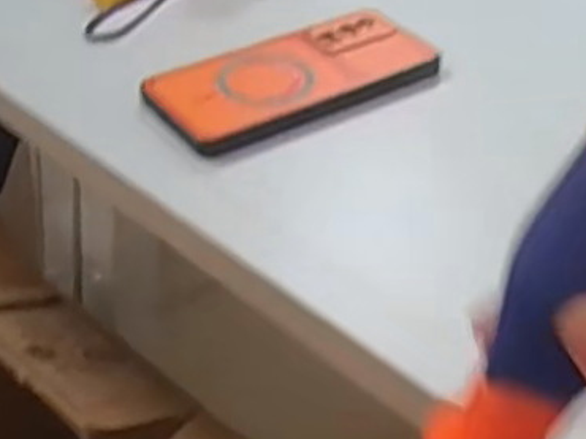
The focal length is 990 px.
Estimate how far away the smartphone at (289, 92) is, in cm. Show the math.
Edge pixels: (164, 122), (424, 39)
Physical size across the line of sight ≈ 15.6 cm
Size in the image = √((424 - 164)² + (122 - 39)²) = 273 px
Depth = focal length · physical size / size in the image = 990 · 15.6 / 273 = 56.6 cm
